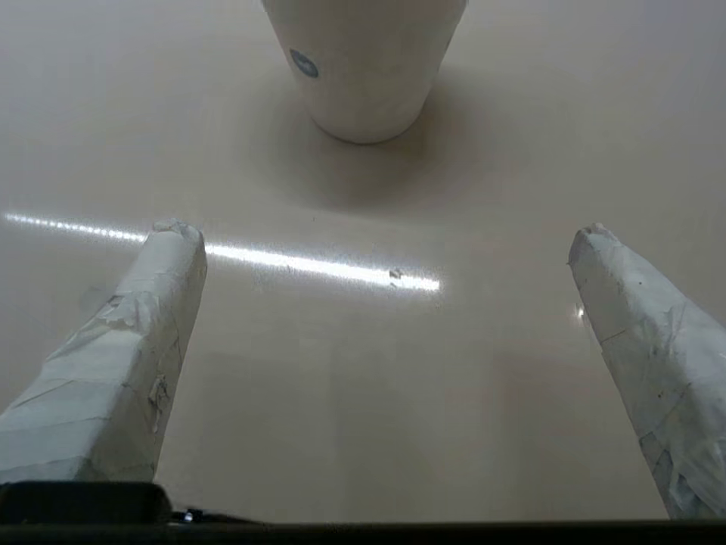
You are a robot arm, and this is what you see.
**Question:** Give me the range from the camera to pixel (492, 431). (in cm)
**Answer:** 16.6 cm, roughly.

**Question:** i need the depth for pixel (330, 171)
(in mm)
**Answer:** 196 mm.

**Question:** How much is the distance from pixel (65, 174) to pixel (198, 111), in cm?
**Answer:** My estimate is 6.0 cm.

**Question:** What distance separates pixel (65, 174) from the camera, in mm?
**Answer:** It's about 197 mm away.

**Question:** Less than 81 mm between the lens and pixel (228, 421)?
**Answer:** Nope.

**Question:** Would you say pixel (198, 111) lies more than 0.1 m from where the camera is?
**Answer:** Yep.

